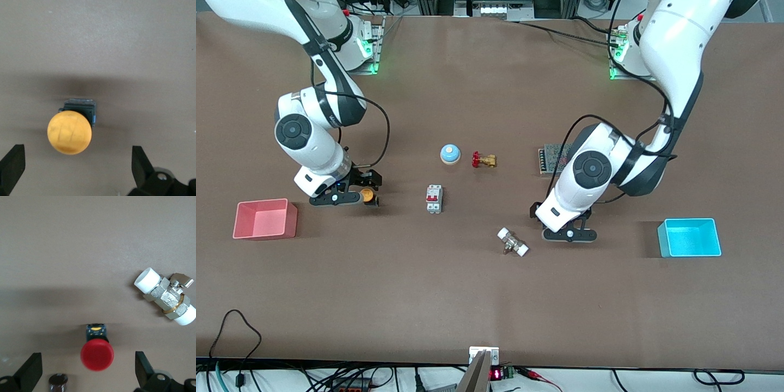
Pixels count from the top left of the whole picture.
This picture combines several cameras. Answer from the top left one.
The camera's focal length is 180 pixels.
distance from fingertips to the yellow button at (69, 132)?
Roughly 23 mm.
